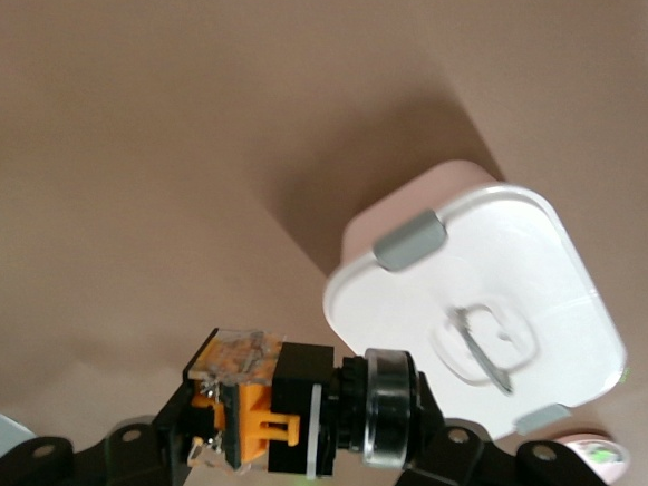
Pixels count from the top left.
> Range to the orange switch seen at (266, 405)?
11.7 cm.
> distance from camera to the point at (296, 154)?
49.8 cm.
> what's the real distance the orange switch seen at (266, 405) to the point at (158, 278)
51.6 cm.
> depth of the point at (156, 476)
8.9 cm.
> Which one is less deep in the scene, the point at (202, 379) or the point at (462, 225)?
The point at (202, 379).
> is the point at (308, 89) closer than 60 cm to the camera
Yes.
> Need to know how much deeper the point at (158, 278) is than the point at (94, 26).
16.1 cm.
